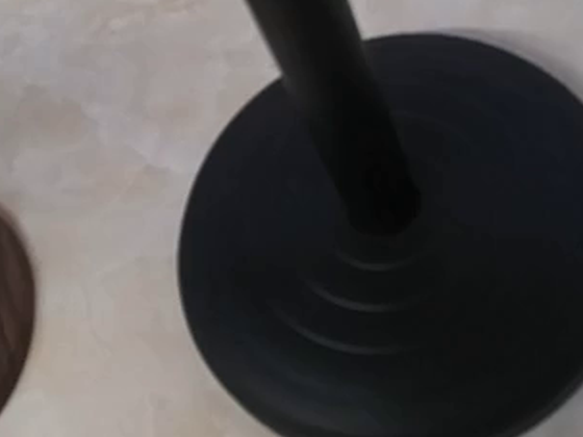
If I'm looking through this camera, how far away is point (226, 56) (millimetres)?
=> Point (226, 56) sits about 288 mm away.
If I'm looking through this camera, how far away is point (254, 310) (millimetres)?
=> Point (254, 310) sits about 230 mm away.
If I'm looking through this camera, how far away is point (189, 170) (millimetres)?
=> Point (189, 170) sits about 273 mm away.
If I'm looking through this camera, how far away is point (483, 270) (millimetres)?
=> Point (483, 270) sits about 217 mm away.
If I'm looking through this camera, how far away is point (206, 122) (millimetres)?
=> Point (206, 122) sits about 279 mm away.
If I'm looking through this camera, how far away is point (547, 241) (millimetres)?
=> Point (547, 241) sits about 218 mm away.
